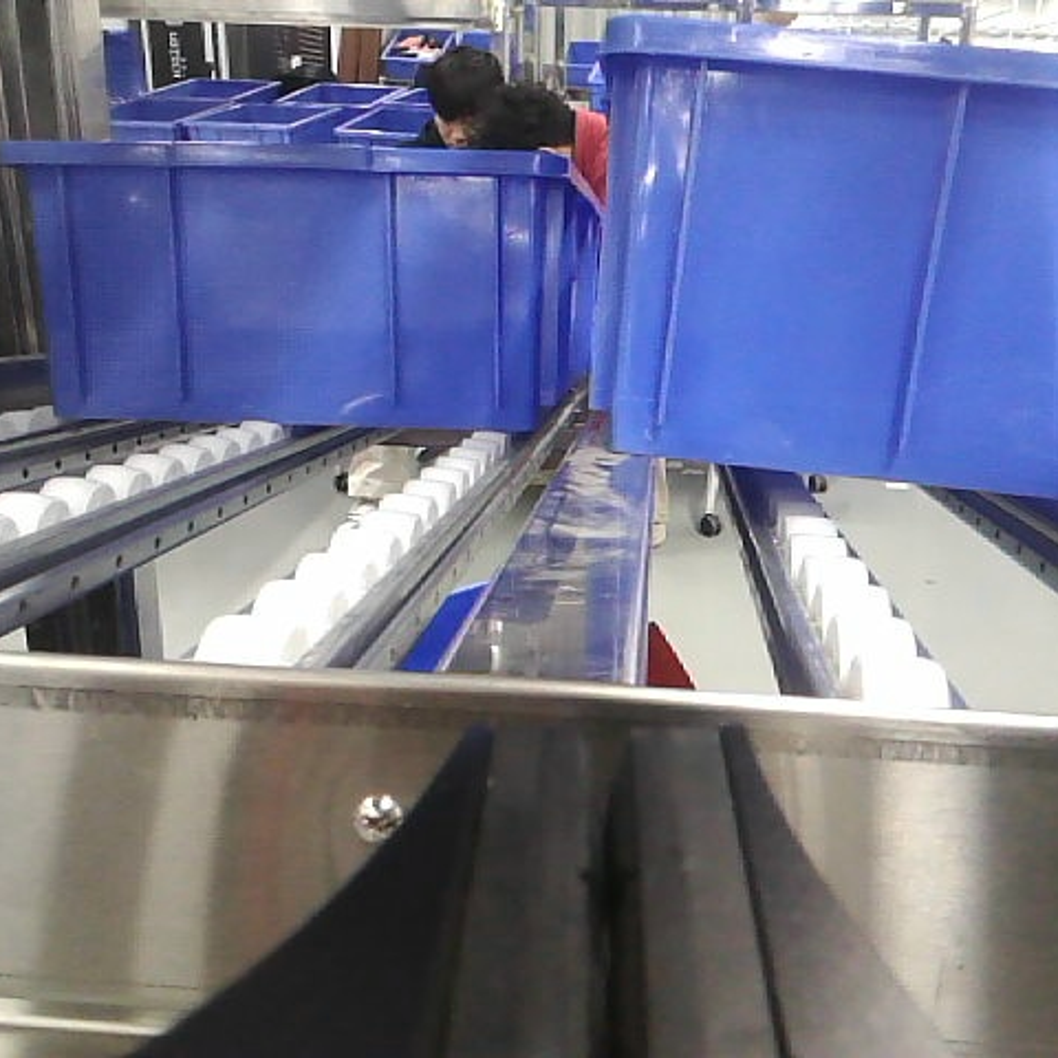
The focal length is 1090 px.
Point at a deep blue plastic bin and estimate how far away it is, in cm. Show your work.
Position in the image: (232, 281)
Edges: (43, 276), (558, 292)
Size in the image = sqrt((558 - 43)**2 + (292 - 276)**2) = 515 px
Physical size ~ 32.3 cm
Distance = focal length * physical size / size in the image = 1090 * 32.3 / 515 = 68.4 cm
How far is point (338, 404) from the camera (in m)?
0.695
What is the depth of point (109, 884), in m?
0.195
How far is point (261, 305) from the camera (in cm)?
68.1
